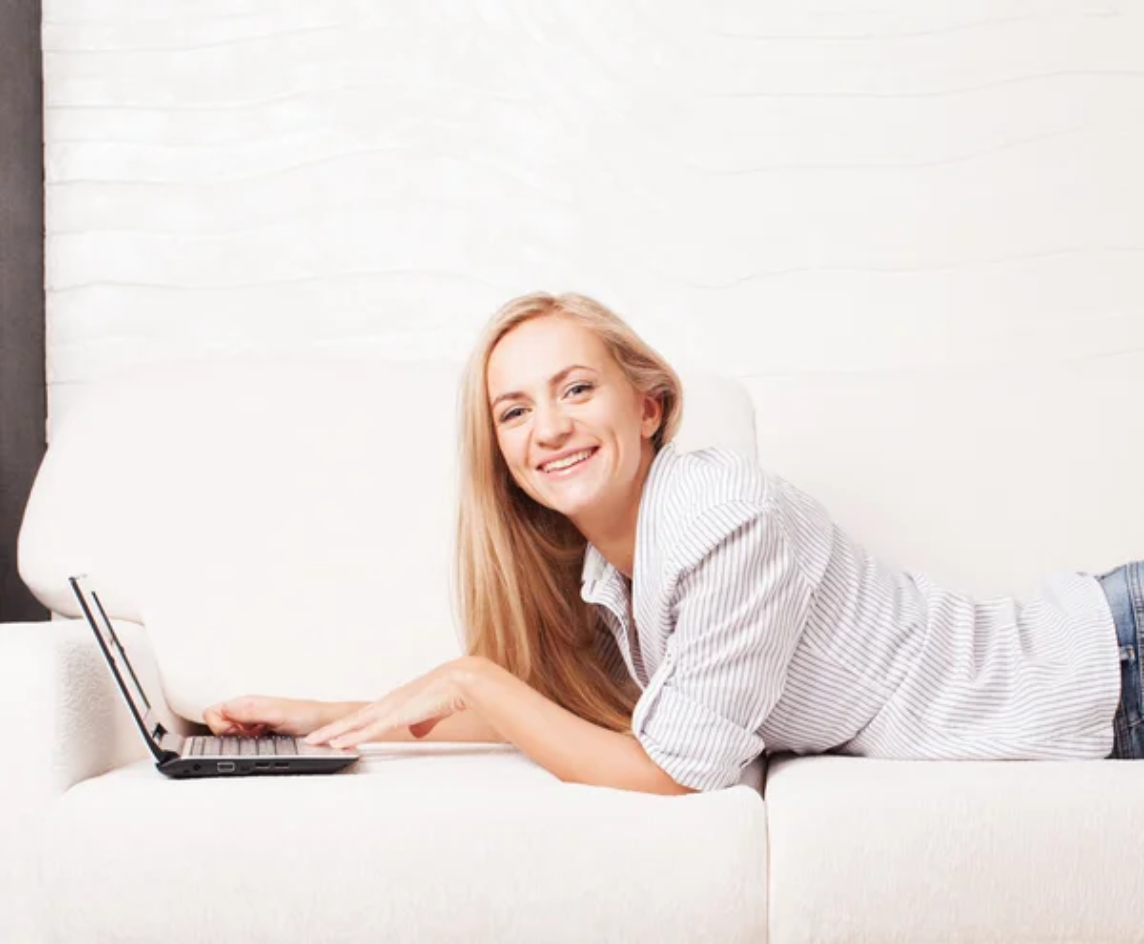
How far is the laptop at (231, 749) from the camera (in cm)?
155.1
